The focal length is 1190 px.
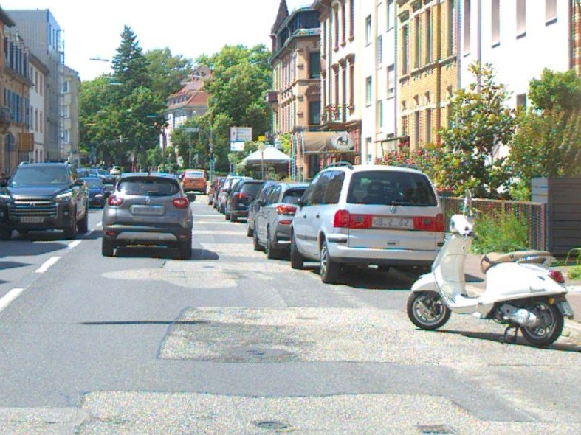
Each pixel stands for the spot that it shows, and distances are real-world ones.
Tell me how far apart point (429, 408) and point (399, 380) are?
108 cm

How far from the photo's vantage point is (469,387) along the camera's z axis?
9319 mm

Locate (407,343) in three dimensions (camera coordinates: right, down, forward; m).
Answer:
(1.10, 1.14, 11.55)

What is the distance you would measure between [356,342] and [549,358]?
1.76 meters

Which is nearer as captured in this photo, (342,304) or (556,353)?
(556,353)

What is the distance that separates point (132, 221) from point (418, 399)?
1393 cm

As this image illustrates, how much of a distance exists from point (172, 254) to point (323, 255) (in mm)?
6298

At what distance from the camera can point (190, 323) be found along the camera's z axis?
1283 centimetres

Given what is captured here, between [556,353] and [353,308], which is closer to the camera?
[556,353]

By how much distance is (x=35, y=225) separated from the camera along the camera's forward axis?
94.3ft

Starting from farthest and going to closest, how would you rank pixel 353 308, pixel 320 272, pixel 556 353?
1. pixel 320 272
2. pixel 353 308
3. pixel 556 353

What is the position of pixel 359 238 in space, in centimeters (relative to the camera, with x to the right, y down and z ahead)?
(98, 28, 1753)

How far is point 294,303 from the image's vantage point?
1522 centimetres

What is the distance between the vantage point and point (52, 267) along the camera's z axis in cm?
1982

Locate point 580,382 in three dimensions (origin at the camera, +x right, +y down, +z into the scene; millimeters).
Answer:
(2258, 1230, 9715)

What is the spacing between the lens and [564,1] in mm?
27403

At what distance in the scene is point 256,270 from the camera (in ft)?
66.2

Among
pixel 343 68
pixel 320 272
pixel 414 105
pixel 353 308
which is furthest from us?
pixel 343 68

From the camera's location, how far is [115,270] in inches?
770

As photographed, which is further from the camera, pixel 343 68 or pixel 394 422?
pixel 343 68

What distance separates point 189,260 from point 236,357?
478 inches

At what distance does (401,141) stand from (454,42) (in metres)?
8.90

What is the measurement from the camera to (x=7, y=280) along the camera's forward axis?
57.9ft
